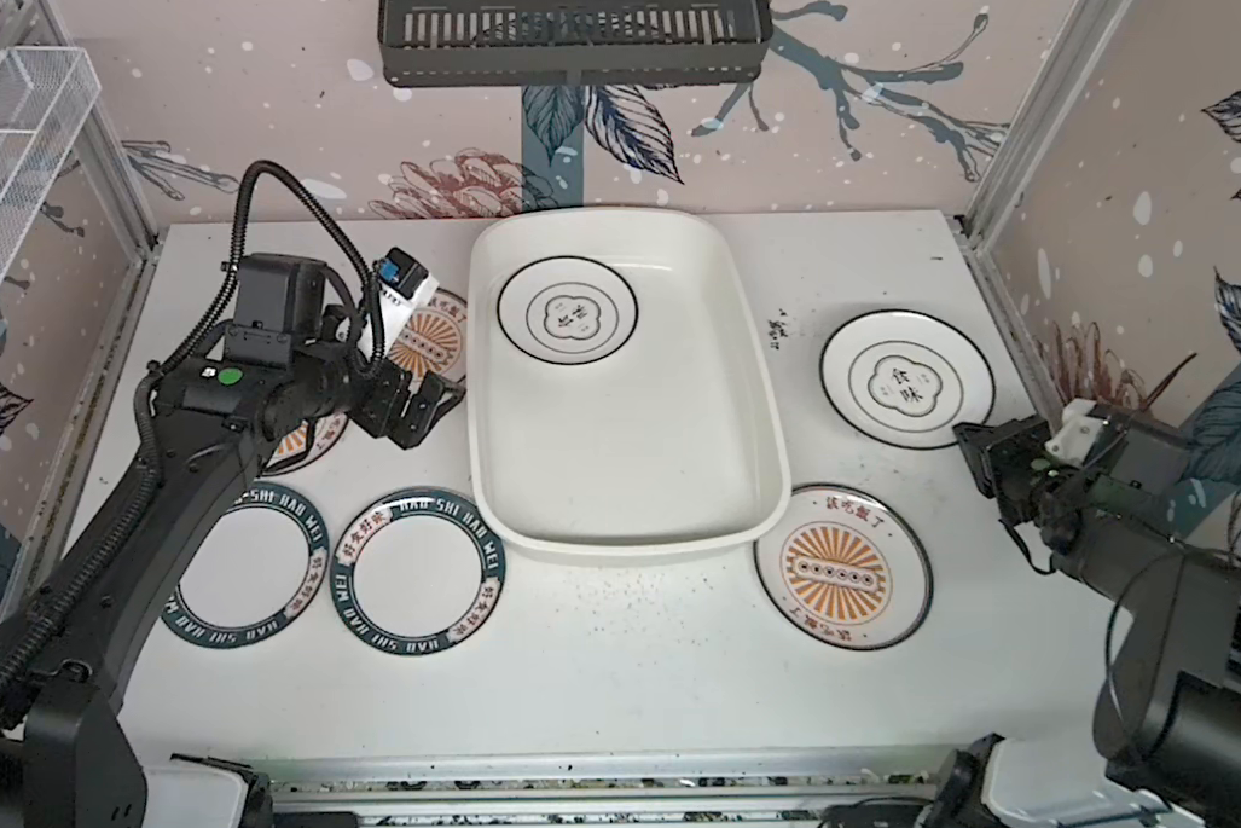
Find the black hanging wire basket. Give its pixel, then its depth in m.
(441, 22), 0.956 m
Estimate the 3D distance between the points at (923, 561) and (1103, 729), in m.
0.432
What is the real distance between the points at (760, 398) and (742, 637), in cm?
24.8
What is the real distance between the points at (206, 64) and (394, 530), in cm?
60.6
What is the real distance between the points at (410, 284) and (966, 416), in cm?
62.2
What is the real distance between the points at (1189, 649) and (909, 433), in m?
0.476
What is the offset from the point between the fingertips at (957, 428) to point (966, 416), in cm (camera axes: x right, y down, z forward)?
1.3, -1.2, 0.7
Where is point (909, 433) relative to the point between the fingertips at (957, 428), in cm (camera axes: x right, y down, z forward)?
-4.9, 0.6, 0.4
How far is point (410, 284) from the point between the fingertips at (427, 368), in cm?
13.7
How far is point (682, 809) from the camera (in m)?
0.780
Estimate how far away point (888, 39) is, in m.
1.059
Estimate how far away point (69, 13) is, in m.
1.017
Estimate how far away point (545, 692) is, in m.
0.854
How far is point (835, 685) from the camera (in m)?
0.854
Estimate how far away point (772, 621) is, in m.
0.879
